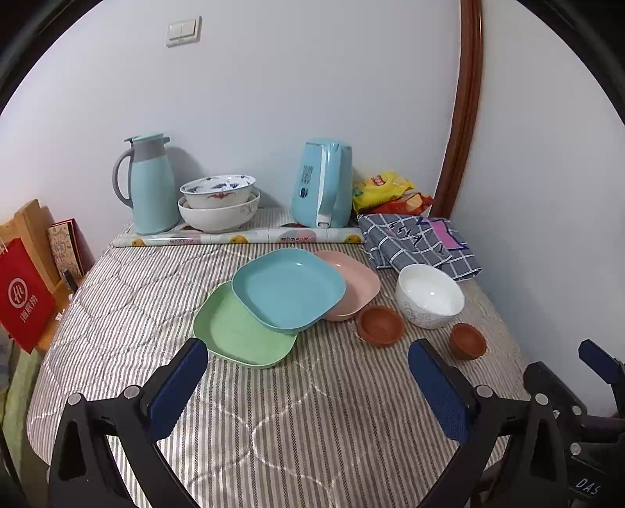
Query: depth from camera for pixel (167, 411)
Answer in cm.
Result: 6.5 cm
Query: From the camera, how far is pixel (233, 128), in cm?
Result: 50.8 cm
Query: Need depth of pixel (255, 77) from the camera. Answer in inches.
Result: 17.2 in
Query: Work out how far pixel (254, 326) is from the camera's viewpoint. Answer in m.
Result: 0.329 m
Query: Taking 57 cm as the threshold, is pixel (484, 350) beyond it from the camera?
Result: no
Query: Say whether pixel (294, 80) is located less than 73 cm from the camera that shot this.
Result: yes
